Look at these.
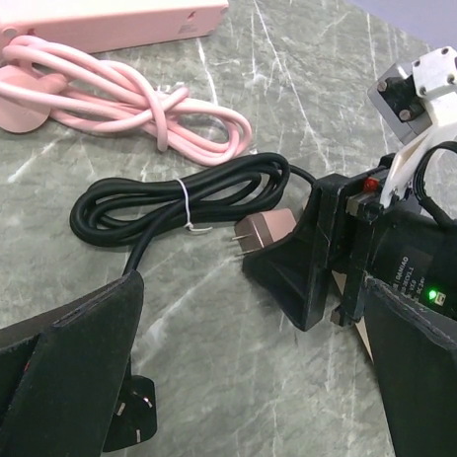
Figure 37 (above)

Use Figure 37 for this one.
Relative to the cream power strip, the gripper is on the right.
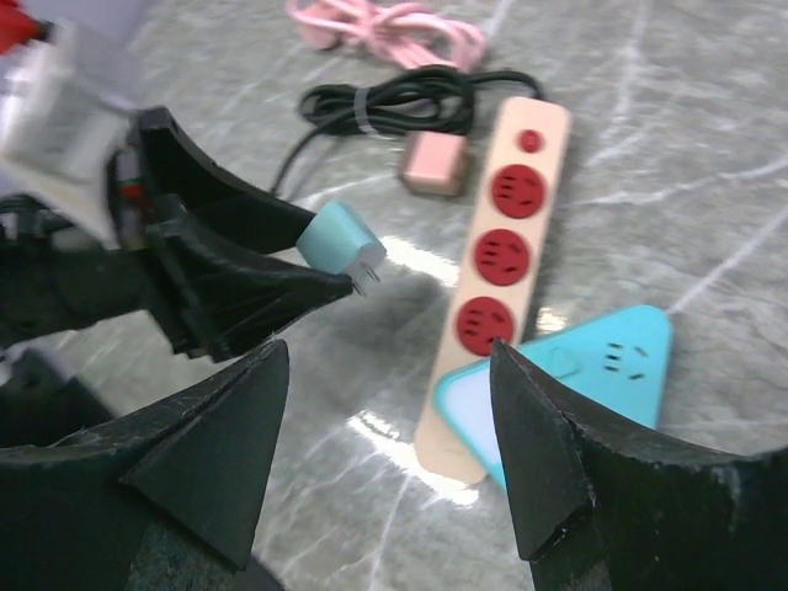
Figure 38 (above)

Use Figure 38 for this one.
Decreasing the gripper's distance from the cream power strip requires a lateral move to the right.
